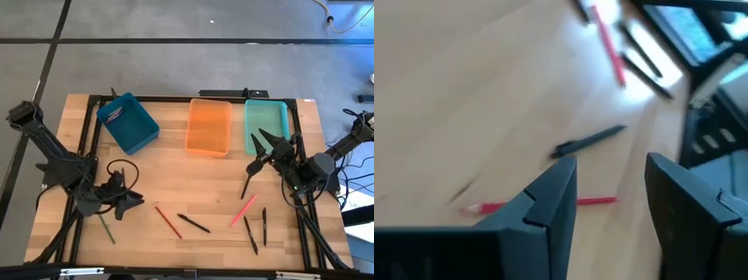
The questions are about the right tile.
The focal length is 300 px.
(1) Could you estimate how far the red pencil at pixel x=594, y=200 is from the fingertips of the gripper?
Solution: 21.5 centimeters
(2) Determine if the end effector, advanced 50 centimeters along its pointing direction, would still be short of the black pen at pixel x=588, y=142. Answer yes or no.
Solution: no
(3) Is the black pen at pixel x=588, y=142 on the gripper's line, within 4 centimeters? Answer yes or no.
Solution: no
